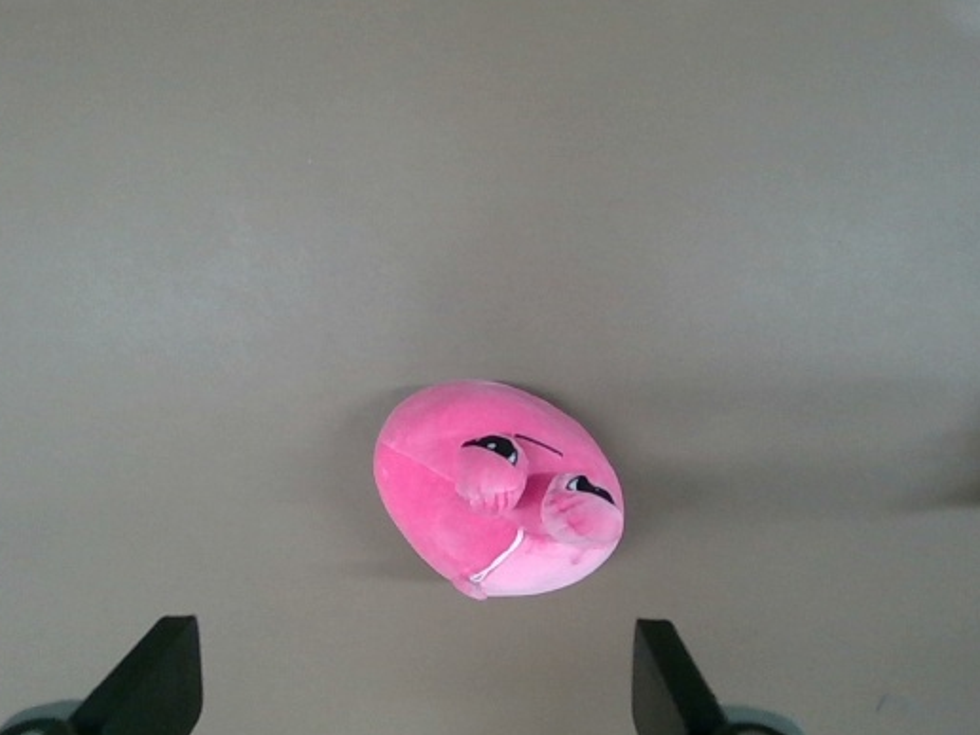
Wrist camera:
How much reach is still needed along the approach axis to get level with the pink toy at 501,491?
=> 10.3 inches
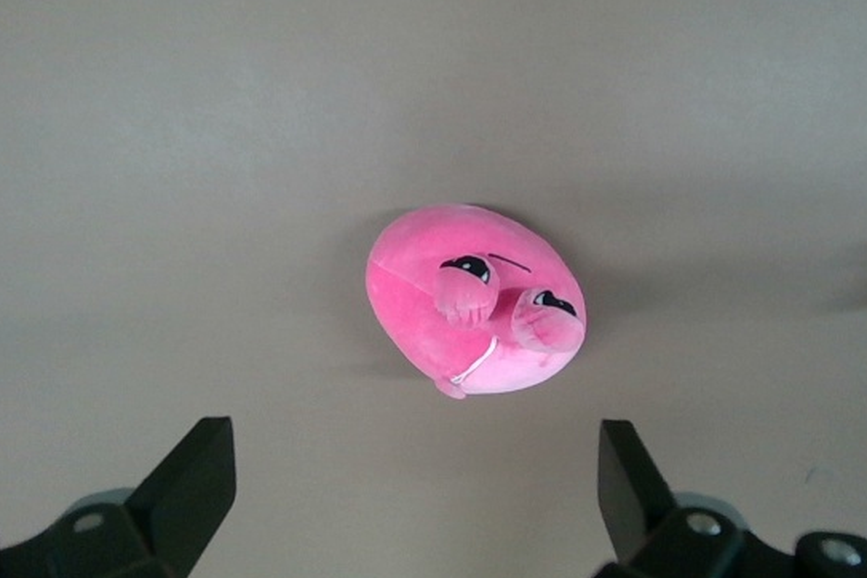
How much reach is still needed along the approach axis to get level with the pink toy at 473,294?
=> 9.3 inches
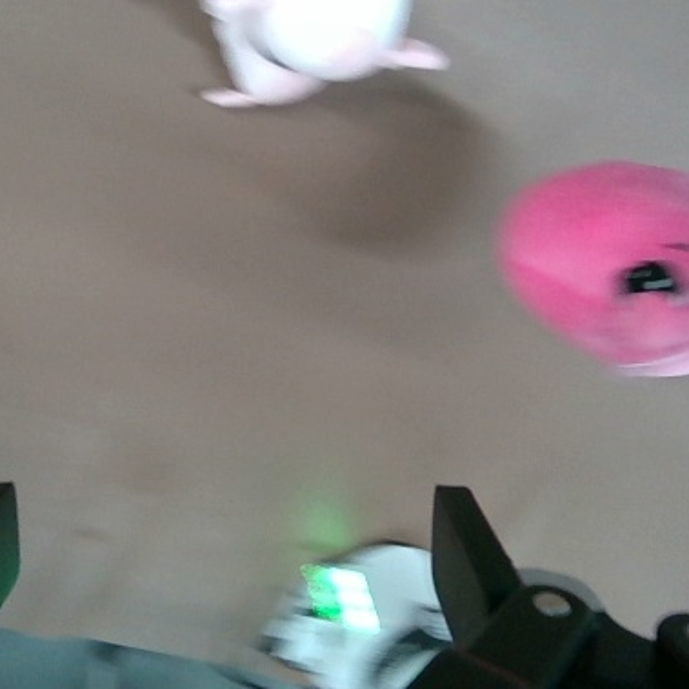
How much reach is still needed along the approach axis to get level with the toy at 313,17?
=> 11.7 inches
